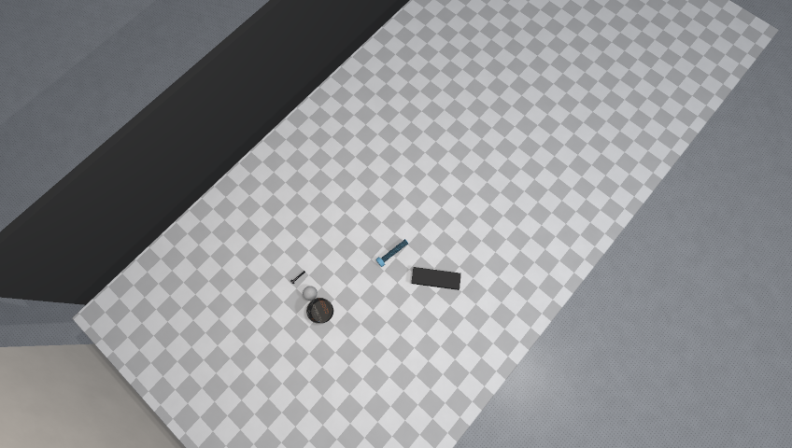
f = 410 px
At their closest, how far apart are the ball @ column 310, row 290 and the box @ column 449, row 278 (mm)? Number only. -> 225
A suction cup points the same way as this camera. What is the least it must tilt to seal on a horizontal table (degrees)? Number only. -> 15
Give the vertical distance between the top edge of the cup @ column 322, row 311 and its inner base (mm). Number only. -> 38
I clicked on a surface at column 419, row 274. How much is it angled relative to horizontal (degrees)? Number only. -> 0
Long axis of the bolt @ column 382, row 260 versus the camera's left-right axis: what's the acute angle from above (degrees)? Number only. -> 38
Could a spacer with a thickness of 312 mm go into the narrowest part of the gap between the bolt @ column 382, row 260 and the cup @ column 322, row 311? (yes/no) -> No
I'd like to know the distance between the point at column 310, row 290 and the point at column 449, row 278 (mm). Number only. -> 330
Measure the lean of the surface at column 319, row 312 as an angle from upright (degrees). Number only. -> 90
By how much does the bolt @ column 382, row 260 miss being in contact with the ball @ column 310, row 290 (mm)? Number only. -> 158
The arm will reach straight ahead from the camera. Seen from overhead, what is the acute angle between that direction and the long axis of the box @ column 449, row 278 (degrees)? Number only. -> 79
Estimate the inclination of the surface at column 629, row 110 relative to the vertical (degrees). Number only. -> 90
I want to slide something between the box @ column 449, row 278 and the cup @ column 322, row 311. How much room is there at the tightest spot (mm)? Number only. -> 193
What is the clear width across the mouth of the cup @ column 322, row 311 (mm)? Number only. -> 55
